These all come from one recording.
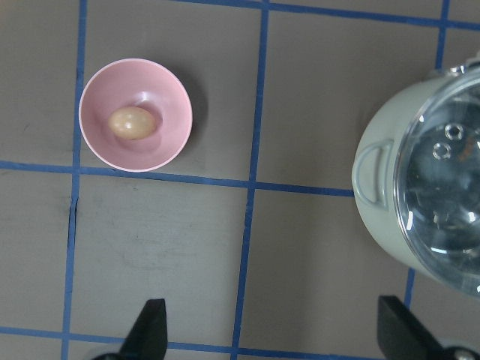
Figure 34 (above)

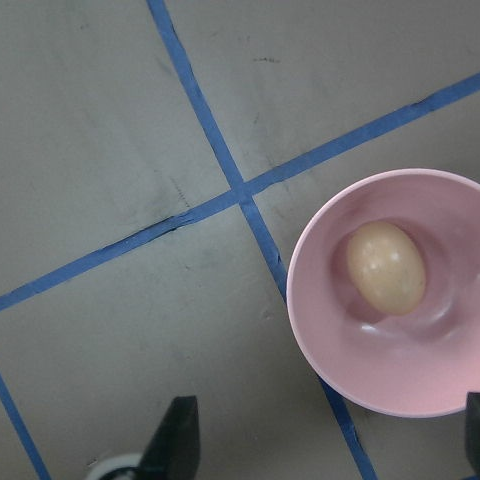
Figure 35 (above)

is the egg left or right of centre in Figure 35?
right
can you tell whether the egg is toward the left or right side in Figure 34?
left
